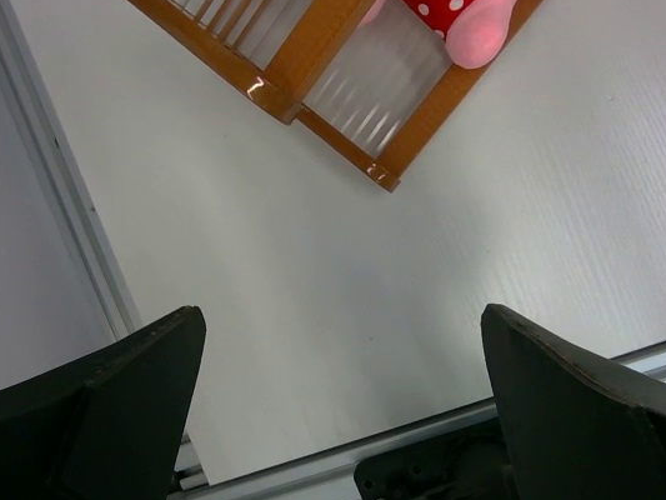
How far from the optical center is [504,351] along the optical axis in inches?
5.00

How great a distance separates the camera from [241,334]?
397 millimetres

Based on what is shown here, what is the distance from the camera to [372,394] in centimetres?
37.7

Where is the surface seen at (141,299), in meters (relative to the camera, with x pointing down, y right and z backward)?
(0.042, -0.162, -0.414)

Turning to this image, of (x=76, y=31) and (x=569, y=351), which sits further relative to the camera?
(x=76, y=31)

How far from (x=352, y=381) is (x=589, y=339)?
17.4 cm

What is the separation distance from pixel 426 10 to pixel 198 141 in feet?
0.658

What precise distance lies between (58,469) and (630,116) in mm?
365

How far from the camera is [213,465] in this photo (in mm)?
412

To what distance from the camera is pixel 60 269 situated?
445 millimetres

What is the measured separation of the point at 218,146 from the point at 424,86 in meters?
0.165

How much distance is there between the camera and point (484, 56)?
0.283 m

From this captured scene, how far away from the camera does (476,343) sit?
0.356 m

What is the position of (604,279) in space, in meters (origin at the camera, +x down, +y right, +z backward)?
(0.020, 0.187, -0.333)

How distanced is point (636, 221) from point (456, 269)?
12.3 cm

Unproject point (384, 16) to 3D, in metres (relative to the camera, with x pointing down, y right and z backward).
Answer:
(-0.167, 0.037, -0.349)

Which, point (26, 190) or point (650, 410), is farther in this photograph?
point (26, 190)

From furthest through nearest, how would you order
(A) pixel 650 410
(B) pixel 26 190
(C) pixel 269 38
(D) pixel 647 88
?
(B) pixel 26 190
(C) pixel 269 38
(D) pixel 647 88
(A) pixel 650 410

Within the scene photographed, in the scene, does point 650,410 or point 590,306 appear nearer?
point 650,410

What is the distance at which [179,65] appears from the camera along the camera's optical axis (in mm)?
390

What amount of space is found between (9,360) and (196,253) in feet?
0.545

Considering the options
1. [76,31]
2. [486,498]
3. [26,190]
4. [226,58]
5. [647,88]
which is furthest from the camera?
[26,190]

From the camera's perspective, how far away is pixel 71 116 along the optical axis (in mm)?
416
